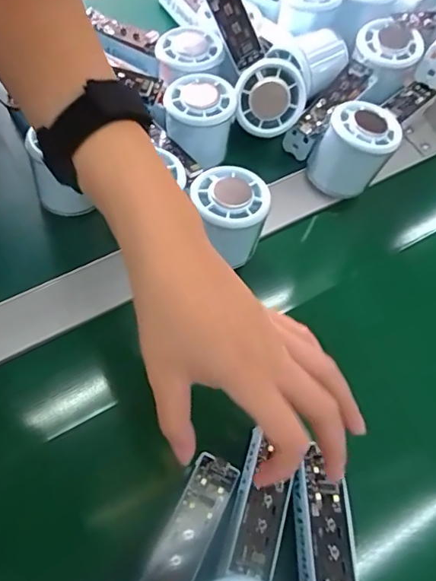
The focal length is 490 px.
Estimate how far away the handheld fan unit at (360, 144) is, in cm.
41.7
